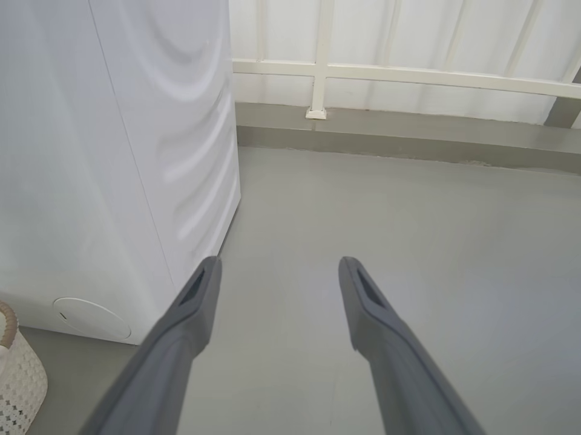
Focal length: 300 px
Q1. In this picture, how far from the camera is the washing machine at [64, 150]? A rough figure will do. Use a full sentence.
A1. Relative to the camera, the washing machine at [64, 150] sits at a depth of 21cm.

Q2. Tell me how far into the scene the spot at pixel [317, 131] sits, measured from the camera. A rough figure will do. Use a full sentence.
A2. Along the camera's viewing axis, the spot at pixel [317, 131] is 101cm out.

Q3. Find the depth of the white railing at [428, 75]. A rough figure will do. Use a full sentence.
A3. From where the picture was taken, the white railing at [428, 75] is about 91cm away.

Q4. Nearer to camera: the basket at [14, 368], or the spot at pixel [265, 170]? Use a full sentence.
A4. Looking at the basket at [14, 368] and the spot at pixel [265, 170], what sits nearer the lens is the basket at [14, 368].

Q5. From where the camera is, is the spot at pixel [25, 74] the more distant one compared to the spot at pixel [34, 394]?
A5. Nope.

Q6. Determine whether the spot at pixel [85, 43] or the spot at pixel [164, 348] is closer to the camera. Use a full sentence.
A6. In the comparison between the spot at pixel [85, 43] and the spot at pixel [164, 348], the closer to the camera is the spot at pixel [164, 348].

